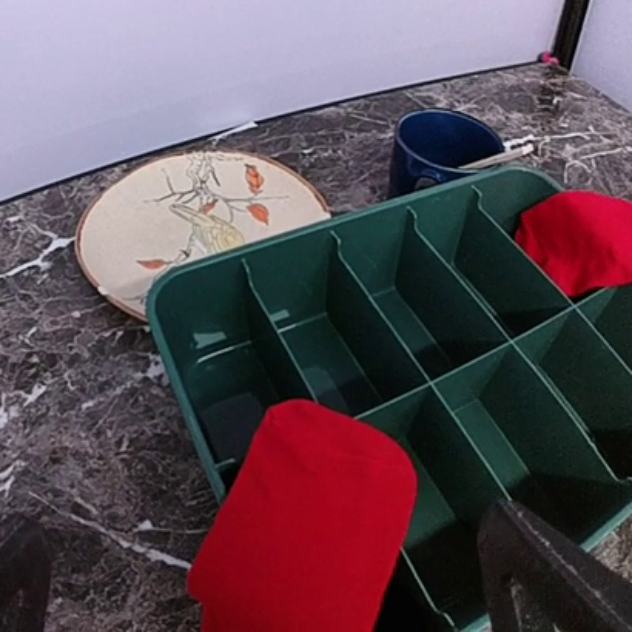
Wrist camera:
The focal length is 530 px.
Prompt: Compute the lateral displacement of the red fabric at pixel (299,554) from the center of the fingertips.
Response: 0.6 inches right

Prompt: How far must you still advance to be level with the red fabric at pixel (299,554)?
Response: about 2.6 inches

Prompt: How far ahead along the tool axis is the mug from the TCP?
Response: about 14.5 inches

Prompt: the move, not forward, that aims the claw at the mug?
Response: 6.0 inches right, 0.3 inches up

